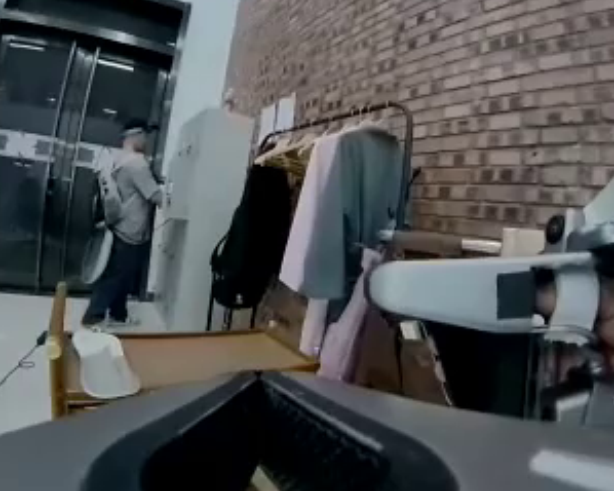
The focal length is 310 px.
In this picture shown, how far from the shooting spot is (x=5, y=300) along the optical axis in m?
1.97

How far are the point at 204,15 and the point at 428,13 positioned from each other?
2801 mm

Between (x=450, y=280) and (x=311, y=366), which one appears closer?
(x=450, y=280)

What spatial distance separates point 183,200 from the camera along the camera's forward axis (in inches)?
90.30

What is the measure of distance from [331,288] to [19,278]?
10.307 feet

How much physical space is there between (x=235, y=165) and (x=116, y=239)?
1083mm

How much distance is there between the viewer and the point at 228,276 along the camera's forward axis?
5.529ft

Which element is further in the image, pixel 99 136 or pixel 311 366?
pixel 99 136

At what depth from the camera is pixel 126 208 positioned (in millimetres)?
1943

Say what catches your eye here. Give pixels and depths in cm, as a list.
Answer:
- cart (198, 354): 81.9 cm
- slipper (105, 366): 54.6 cm

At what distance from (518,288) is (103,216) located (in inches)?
92.58

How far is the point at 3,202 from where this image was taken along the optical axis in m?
2.06

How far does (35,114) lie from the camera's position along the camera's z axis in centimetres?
212.5

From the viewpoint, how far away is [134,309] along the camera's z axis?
264.2cm

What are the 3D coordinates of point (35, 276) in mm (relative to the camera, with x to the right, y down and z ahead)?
(-2618, 346, 2339)

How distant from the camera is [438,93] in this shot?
1.17 meters

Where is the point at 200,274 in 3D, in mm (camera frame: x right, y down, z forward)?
(-818, 230, 2299)
